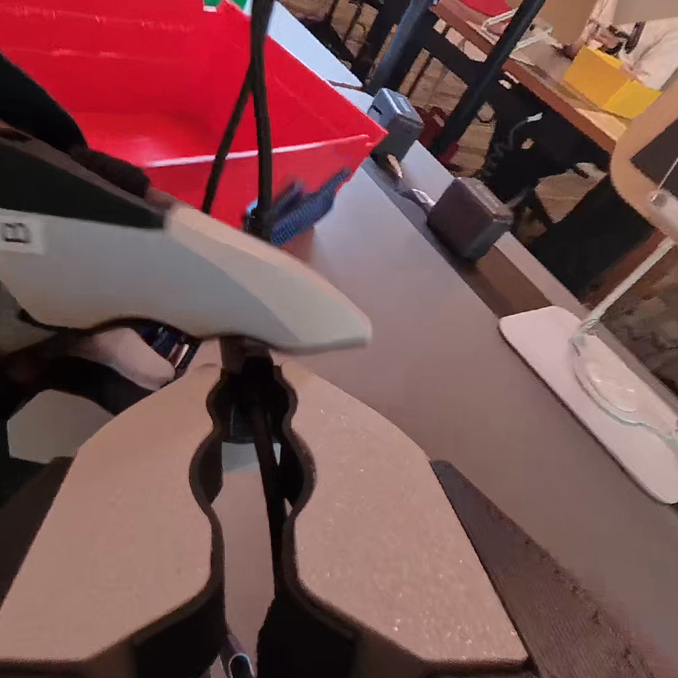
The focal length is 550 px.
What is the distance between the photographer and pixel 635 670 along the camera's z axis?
0.065m

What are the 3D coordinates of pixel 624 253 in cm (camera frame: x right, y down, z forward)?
(93.6, -25.9, 208.3)

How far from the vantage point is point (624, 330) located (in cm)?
280.6

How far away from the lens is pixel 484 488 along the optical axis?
0.410 metres

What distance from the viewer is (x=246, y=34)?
541mm

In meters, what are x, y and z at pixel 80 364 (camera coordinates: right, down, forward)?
(-0.072, 0.008, 0.140)

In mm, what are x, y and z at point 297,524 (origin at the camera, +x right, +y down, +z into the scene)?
(-7, 28, 79)

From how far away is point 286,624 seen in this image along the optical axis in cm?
7.1

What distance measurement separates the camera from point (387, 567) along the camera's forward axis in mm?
74

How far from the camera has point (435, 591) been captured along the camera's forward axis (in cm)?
7.1

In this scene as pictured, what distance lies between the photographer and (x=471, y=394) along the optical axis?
0.486m

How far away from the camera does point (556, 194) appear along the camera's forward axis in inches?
135.35
